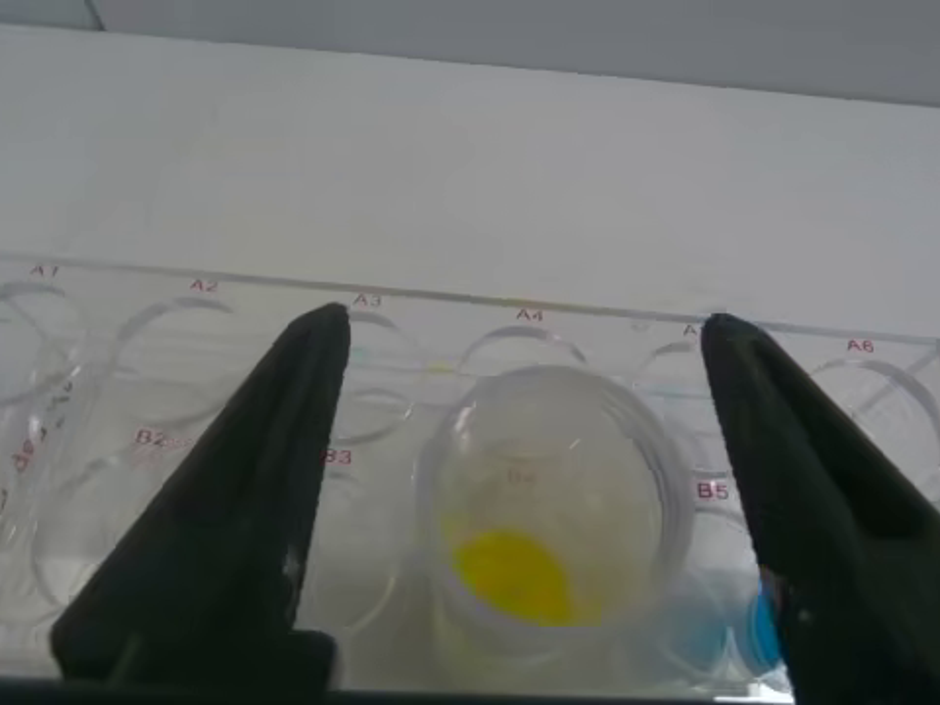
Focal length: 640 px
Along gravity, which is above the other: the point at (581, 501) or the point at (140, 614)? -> the point at (140, 614)
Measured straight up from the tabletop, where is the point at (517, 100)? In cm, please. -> about 0.0 cm
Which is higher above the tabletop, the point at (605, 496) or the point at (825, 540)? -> the point at (825, 540)
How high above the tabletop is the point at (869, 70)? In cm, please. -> about 1.5 cm
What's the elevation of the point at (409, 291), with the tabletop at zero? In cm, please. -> about 0.0 cm
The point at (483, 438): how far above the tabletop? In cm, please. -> about 6.4 cm
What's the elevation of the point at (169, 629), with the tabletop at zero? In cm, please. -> about 11.9 cm
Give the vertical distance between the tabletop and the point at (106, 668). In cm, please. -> about 12.0 cm
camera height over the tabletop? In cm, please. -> about 18.8 cm
